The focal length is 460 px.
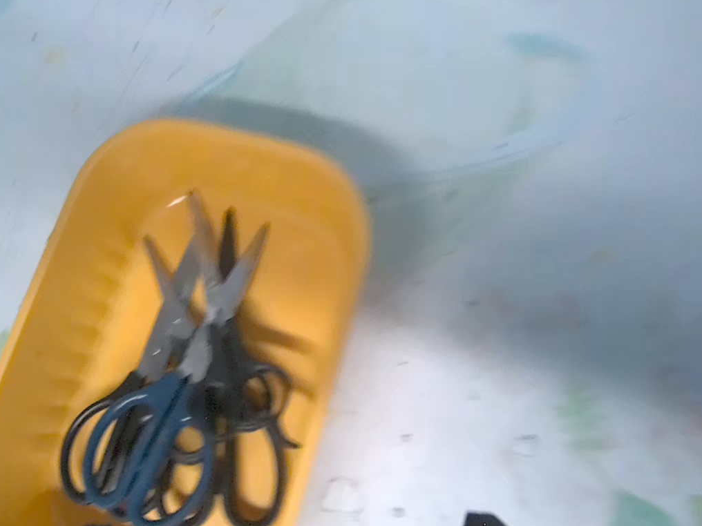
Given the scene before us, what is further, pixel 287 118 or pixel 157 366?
pixel 287 118

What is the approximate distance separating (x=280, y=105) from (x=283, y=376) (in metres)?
0.171

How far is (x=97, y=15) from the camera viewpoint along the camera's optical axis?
0.347m

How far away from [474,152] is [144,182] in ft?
0.662

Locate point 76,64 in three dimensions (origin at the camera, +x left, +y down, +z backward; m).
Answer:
(0.215, -0.145, -0.335)

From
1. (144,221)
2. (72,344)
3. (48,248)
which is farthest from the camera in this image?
(144,221)

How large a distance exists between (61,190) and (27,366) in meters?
0.138

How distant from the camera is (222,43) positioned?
334 mm

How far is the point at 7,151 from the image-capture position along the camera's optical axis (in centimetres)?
31.7

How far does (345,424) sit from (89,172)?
190mm

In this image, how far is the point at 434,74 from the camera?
12.54 inches

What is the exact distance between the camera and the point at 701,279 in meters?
0.280

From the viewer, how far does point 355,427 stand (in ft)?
0.856

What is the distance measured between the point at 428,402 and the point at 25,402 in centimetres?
21.7

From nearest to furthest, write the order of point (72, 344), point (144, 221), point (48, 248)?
point (48, 248), point (72, 344), point (144, 221)

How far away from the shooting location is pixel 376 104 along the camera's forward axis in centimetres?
31.4

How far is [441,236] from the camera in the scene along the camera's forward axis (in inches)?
11.34

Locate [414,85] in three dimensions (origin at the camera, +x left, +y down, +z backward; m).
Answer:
(-0.039, -0.108, -0.317)

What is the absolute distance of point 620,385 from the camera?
0.873 feet

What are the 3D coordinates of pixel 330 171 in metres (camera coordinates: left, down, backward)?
(0.012, -0.044, -0.244)

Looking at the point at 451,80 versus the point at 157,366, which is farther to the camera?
the point at 451,80

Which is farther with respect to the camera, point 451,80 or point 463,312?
point 451,80

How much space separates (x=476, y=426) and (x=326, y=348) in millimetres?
87
